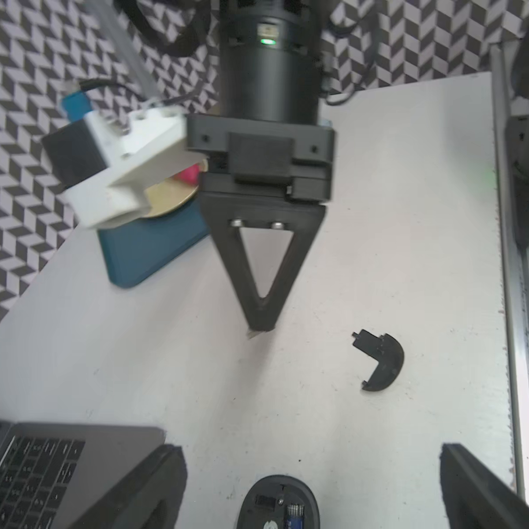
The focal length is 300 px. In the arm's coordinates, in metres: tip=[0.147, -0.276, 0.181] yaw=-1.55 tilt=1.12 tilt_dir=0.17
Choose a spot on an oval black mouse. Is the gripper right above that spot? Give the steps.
Oval black mouse: pixel (278, 501)
Spot straight below the gripper: (348, 477)
Error right in the picture ≈ -0.052 m
Error up in the picture ≈ -0.015 m
Picture right, in the arm's axes = (cos(yaw), sin(yaw)) = (cos(-1.55), sin(-1.55)) = (0.021, -1.000)
Picture up, in the arm's axes = (-sin(yaw), cos(yaw)) = (1.000, 0.021)
Move = error right × picture right + error up × picture up = -0.052 × (0.021, -1.000) + (-0.015) × (1.000, 0.021) = (-0.016, 0.052) m
Goal = tip + move = (0.147, -0.276) + (-0.016, 0.052) = (0.131, -0.224) m
Length of the move = √((-0.016)² + 0.052²) = 0.054 m
Lined up (within 0.02 m)? 0.054 ≥ 0.02, so no
